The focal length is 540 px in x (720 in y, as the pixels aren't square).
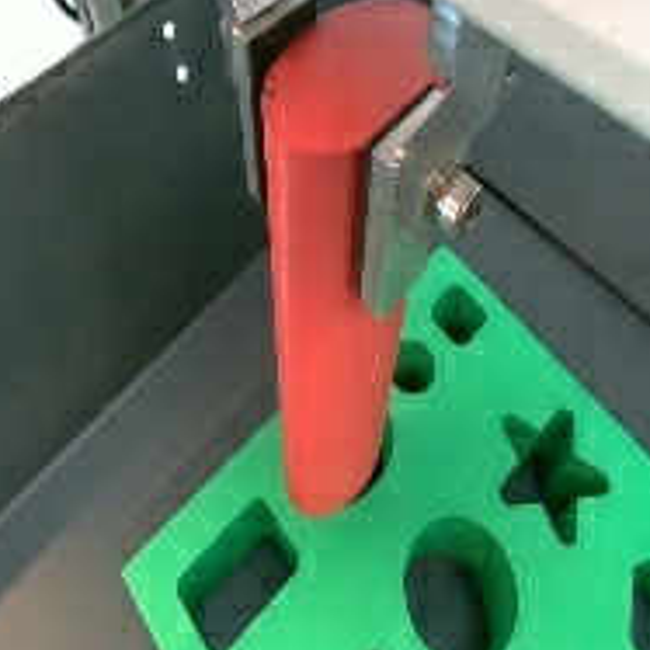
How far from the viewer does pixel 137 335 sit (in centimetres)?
34.2

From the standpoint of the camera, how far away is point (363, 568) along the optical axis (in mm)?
257

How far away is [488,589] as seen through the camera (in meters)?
0.285

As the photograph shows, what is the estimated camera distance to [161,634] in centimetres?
24.3

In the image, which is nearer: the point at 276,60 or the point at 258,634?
the point at 276,60

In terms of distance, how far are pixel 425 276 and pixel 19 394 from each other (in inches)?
9.46

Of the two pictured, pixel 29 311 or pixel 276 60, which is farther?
pixel 29 311

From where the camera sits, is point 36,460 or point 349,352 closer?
point 349,352

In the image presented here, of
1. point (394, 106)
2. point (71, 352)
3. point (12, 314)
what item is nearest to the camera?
point (394, 106)

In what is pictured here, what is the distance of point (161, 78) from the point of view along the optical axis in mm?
298

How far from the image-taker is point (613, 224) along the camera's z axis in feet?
1.242

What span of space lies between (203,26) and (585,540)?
0.937ft

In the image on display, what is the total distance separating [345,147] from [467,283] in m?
0.228

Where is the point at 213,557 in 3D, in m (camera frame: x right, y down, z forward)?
(-0.056, 0.088, 0.271)

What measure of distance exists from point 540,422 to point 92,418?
0.870 ft

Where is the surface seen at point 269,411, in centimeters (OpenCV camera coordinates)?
(-3.6, 4.1, 34.4)

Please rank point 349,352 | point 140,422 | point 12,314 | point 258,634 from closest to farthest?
point 349,352
point 258,634
point 12,314
point 140,422

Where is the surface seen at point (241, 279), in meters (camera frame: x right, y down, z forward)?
(-0.060, -0.024, 0.386)

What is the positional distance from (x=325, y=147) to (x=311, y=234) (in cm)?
2.1

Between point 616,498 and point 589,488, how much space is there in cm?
1.7

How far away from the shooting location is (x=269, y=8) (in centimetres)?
12.8

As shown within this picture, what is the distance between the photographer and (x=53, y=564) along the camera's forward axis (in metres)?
0.301

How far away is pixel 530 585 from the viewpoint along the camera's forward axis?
0.836 feet
